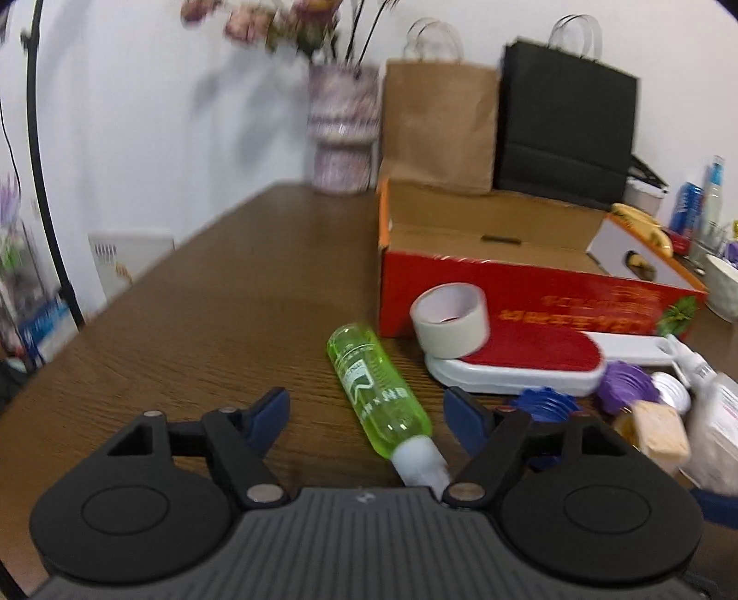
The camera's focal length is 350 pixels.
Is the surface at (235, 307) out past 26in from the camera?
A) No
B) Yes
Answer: A
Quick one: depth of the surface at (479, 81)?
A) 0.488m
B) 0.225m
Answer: A
